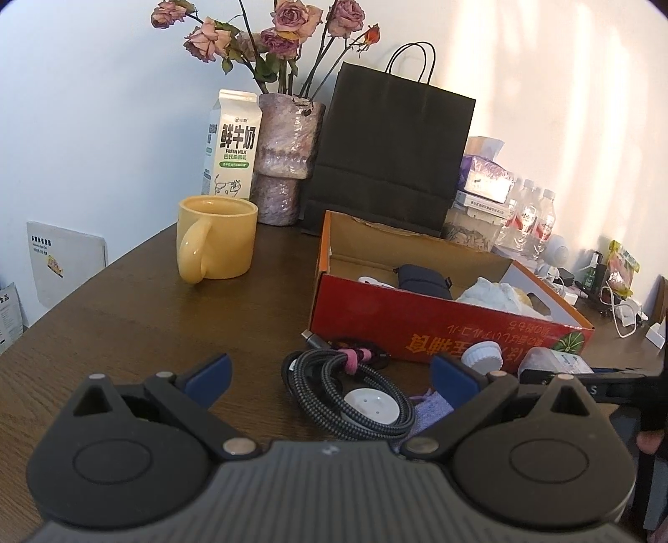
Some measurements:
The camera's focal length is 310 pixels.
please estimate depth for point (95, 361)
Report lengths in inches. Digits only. 7.2
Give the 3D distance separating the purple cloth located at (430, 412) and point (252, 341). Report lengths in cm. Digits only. 15.8
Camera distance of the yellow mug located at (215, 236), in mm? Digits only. 314
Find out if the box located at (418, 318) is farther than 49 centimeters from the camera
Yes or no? no
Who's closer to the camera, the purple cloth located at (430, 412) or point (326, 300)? purple cloth located at (430, 412)
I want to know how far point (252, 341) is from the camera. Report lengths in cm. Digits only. 26.1
